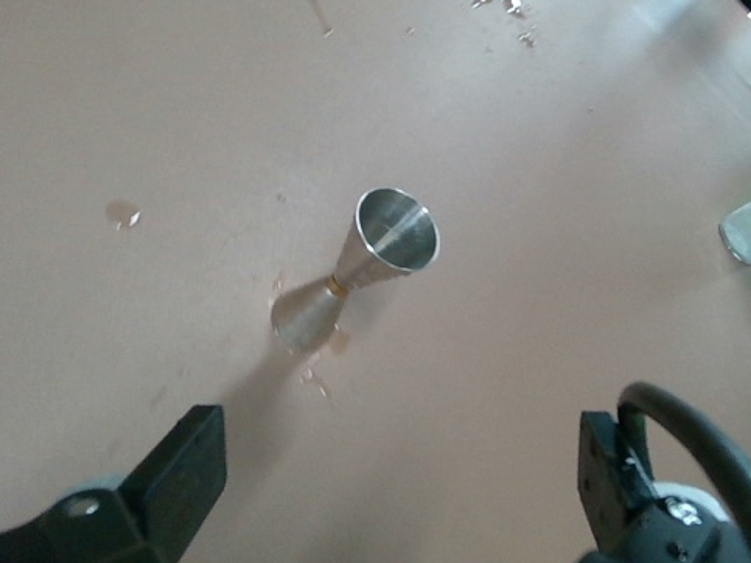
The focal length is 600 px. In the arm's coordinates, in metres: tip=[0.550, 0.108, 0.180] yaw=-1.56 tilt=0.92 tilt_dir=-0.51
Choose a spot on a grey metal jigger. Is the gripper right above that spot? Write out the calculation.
Grey metal jigger: at (392, 243)
Spot straight below the gripper: (210, 547)
Offset right in the picture ≈ 0.036 m
Offset up in the picture ≈ 0.130 m
Picture right, in the arm's axes = (cos(yaw), sin(yaw)) = (cos(-1.56), sin(-1.56)) = (0.011, -1.000)
Picture up, in the arm's axes = (-sin(yaw), cos(yaw)) = (1.000, 0.011)
Move = offset right * picture right + offset up * picture up = 0.036 * (0.011, -1.000) + 0.130 * (1.000, 0.011) = (0.130, -0.035) m
Goal = tip + move = (0.550, 0.108) + (0.130, -0.035) = (0.680, 0.073) m
Length of the move = sqrt(0.130^2 + (-0.035)^2) = 0.135 m
Lined up (within 0.02 m)? 0.135 >= 0.02, so no
